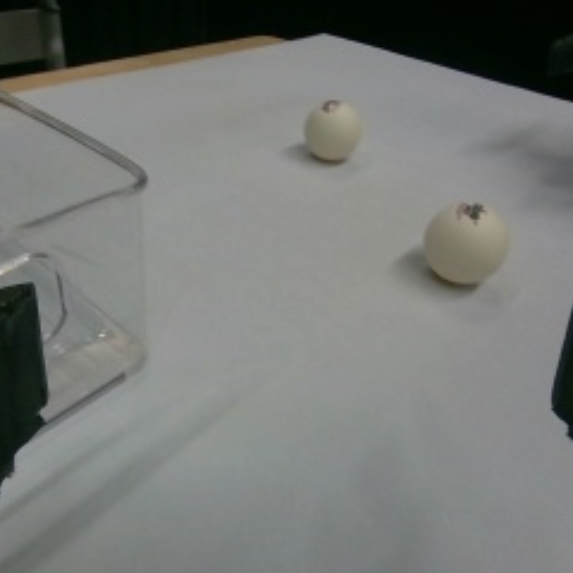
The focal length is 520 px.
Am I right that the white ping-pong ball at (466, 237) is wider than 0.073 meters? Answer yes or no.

no

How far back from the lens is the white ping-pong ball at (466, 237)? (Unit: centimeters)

24.0 centimeters

